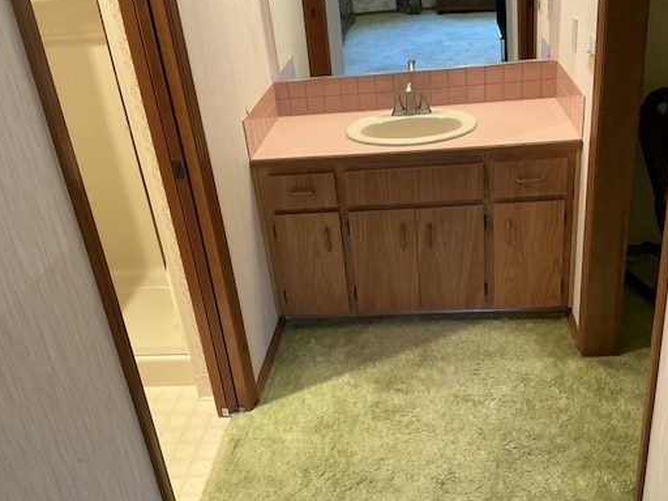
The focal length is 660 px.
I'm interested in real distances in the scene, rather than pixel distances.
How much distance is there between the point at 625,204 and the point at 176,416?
1.78m

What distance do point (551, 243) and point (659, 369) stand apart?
106 cm

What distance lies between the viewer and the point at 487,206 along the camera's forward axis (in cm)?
255

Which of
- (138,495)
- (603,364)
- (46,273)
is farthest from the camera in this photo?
(603,364)

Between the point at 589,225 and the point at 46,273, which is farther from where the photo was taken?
the point at 589,225

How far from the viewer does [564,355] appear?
251 cm

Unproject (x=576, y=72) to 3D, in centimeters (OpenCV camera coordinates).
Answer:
(89, -65, 240)

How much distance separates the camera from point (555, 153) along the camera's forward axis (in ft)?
7.90

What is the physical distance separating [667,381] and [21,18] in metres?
1.51

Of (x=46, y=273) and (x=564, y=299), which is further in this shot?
(x=564, y=299)

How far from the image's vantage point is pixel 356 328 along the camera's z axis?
286 cm

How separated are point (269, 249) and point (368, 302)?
0.48 meters

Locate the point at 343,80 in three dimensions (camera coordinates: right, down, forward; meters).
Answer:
(0.04, -0.75, 2.91)

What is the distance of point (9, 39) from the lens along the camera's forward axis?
108 cm

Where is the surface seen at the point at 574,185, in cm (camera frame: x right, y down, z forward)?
(90, -24, 245)

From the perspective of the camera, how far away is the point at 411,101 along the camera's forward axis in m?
2.77

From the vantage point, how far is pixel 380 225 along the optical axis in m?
2.64

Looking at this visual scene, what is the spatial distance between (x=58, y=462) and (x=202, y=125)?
1.20 m

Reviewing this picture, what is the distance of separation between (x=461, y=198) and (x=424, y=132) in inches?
15.5

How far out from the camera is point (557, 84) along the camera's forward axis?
2.74 m

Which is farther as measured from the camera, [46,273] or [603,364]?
[603,364]

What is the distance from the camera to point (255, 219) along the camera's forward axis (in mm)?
2619

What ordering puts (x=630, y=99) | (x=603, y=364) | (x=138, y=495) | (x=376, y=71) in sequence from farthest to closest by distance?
(x=376, y=71)
(x=603, y=364)
(x=630, y=99)
(x=138, y=495)
